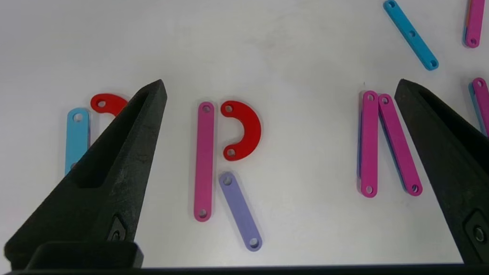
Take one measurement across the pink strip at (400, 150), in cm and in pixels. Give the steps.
Physical span ~ 12.8 cm
Edges: (381, 94), (416, 195)
Apparent span = sqrt((416 - 381)**2 + (195 - 94)**2) = 107 px
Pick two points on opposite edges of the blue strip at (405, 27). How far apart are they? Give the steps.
Physical span ~ 11.9 cm
Edges: (386, 0), (434, 68)
Apparent span = sqrt((434 - 386)**2 + (68 - 0)**2) = 83 px
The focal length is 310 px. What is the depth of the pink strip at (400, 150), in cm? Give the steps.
Distance = focal length * physical span / apparent span = 310 * 12.8 / 107 = 37.1 cm
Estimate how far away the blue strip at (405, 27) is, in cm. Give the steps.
Distance = focal length * physical span / apparent span = 310 * 11.9 / 83 = 44.4 cm
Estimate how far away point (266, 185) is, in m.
0.345
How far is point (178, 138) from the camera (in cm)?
34.0
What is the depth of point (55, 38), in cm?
34.3
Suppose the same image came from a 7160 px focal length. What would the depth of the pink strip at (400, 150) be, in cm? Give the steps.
Distance = focal length * physical span / apparent span = 7160 * 12.8 / 107 = 856.5 cm
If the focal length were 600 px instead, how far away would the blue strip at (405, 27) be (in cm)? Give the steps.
Distance = focal length * physical span / apparent span = 600 * 11.9 / 83 = 86.0 cm
